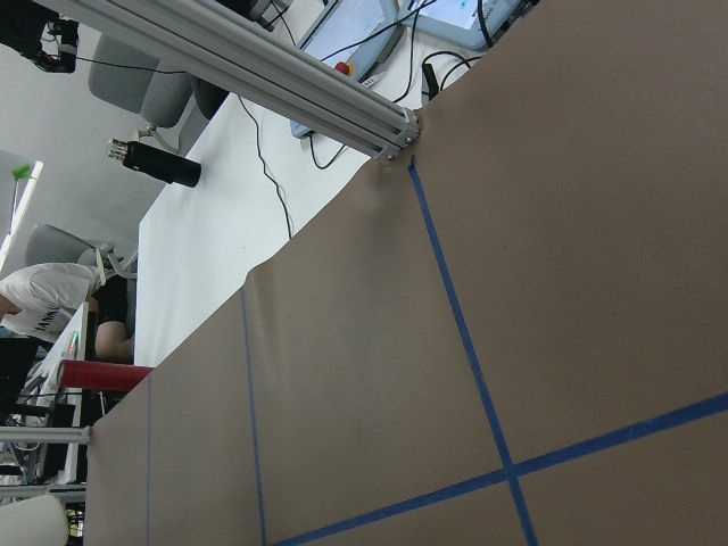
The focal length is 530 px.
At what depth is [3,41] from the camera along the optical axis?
1.053 m

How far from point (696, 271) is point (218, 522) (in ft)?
2.373

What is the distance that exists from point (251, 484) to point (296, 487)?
0.111 meters

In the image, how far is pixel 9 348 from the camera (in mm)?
1895

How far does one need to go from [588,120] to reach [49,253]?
289.7 centimetres

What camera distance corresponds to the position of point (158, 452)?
100.8 cm

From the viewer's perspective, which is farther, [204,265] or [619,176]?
[204,265]

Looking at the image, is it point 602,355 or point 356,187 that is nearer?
point 602,355

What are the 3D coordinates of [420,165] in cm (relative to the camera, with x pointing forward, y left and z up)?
(60.3, -6.3, 12.1)

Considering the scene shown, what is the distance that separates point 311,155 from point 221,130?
0.482 meters

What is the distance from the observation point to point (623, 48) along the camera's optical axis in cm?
44.1

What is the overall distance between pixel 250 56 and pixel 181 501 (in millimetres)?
746

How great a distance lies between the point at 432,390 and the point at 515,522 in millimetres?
140

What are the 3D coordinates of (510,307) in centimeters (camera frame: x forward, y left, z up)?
(47.6, -13.1, -3.3)

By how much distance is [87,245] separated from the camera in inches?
108.87

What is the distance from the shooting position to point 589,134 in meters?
0.450

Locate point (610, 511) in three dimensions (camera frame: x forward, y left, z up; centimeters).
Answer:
(37.8, -17.6, -17.3)

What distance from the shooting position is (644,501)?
1.188 feet

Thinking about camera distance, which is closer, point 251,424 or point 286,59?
point 286,59

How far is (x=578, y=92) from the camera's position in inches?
18.38

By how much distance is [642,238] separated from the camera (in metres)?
0.399

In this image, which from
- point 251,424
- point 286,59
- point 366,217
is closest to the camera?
point 286,59

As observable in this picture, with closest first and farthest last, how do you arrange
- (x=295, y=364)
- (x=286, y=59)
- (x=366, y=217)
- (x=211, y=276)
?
(x=286, y=59)
(x=366, y=217)
(x=295, y=364)
(x=211, y=276)
